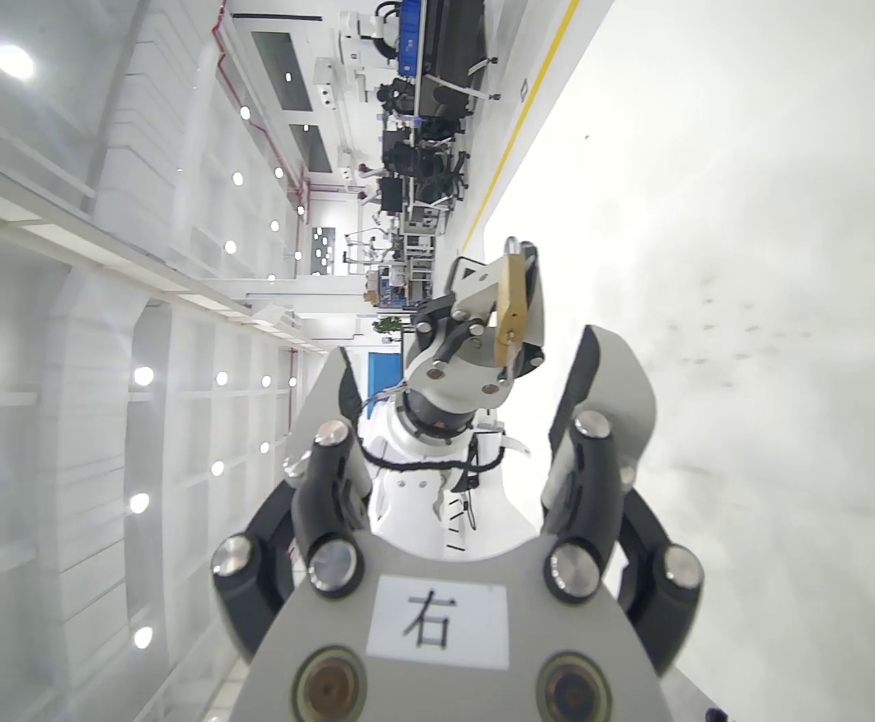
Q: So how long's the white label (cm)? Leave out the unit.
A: 2.8
